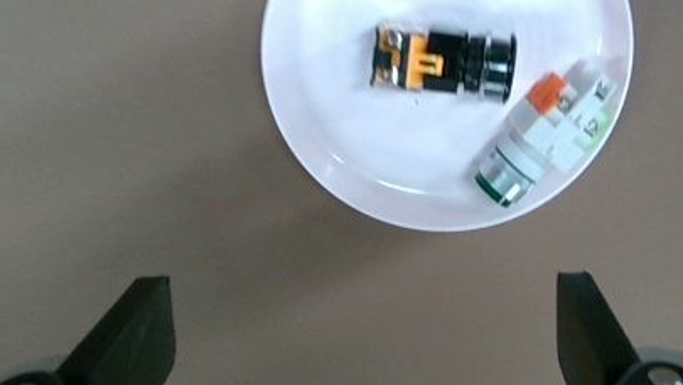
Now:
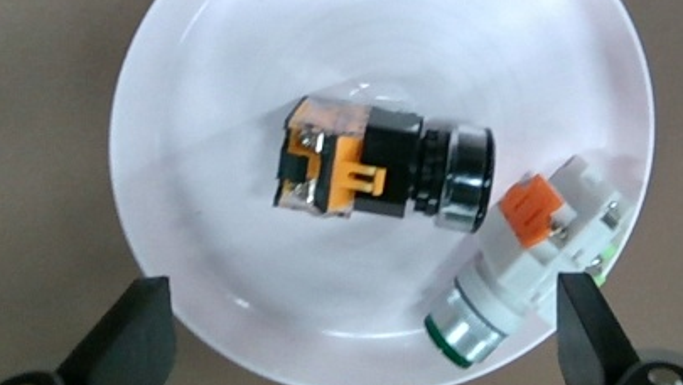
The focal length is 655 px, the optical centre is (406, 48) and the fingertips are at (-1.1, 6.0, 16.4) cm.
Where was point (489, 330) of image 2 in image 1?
[521, 177]
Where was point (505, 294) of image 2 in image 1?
[529, 149]
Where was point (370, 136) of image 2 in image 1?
[432, 37]
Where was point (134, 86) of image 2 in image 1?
[274, 16]
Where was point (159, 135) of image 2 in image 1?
[291, 49]
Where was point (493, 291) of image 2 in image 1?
[521, 148]
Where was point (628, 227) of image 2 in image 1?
[615, 107]
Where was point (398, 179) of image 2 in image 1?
[452, 66]
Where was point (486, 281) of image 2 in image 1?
[516, 142]
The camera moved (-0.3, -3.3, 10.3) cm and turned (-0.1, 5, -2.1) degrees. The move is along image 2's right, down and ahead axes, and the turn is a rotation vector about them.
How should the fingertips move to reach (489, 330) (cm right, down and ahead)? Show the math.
Same point in image 1: (521, 177)
Lens distortion: small
With the camera's turn undone = (521, 177) rotated by (0.1, -5, 2.1) degrees = (458, 177)
Disparity in y = 177 - 330 = -153 px
Pixels from centre = 177 - 48 = 129 px
Depth = (focal length * move down - pixels from centre * move ahead) / disparity = (655 * (-3.3) - 129 * 10.3) / (-153) = (-2161.5 - 1328.7) / (-153) = -3490.2 / (-153) = 22.8 cm
Right of the camera = (x - centre x) * depth / focal length = (489 - 406) * 22.8 / 655 = 2.9 cm
Down from the camera = (y - centre y) * depth / focal length = (330 - 48) * 22.8 / 655 = 9.8 cm
Offset = (right, down, depth) - fingertips = (2.9, 9.8, 22.8) - (-1.1, 6.0, 16.4) = (4.0, 3.8, 6.4) cm
Would the fingertips close on that exact spot? no
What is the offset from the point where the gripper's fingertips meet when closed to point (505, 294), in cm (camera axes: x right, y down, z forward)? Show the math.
Same point in image 1: (529, 149)
Lens distortion: small
With the camera's turn undone = (529, 149) rotated by (0.1, -5, 2.1) degrees = (467, 150)
Disparity in y = 150 - 294 = -144 px
Pixels from centre = 150 - 48 = 102 px
Depth = (focal length * move down - pixels from centre * move ahead) / disparity = (655 * (-3.3) - 102 * 10.3) / (-144) = (-2161.5 - 1050.6) / (-144) = -3212.1 / (-144) = 22.3 cm
Right of the camera = (x - centre x) * depth / focal length = (505 - 406) * 22.3 / 655 = 3.4 cm
Down from the camera = (y - centre y) * depth / focal length = (294 - 48) * 22.3 / 655 = 8.4 cm
Offset = (right, down, depth) - fingertips = (3.4, 8.4, 22.3) - (-1.1, 6.0, 16.4) = (4.5, 2.4, 5.9) cm
Would the fingertips close on that exact spot? no
